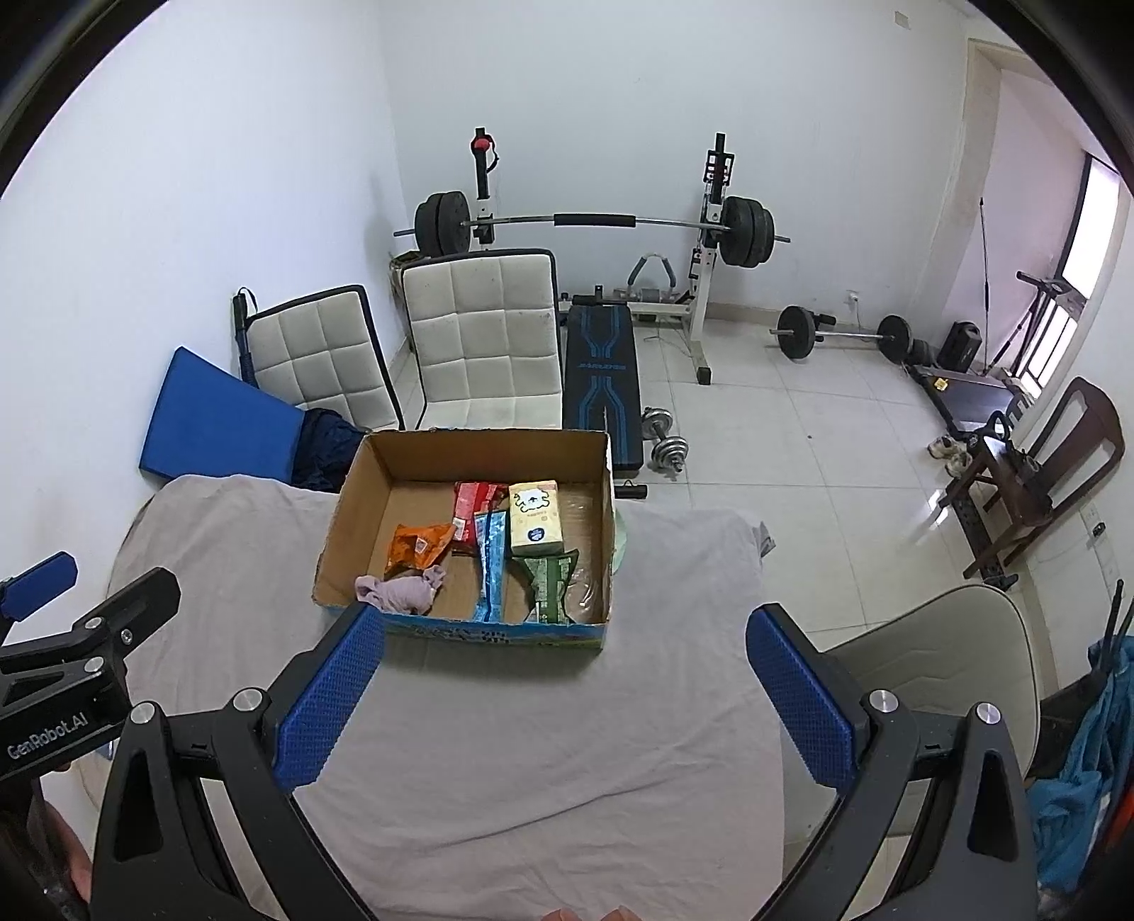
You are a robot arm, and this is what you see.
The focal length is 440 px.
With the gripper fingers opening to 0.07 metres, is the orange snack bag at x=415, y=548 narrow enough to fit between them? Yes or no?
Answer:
yes
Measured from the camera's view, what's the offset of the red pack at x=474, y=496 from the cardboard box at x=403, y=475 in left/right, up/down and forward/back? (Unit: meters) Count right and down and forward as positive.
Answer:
0.111, 0.028, -0.039
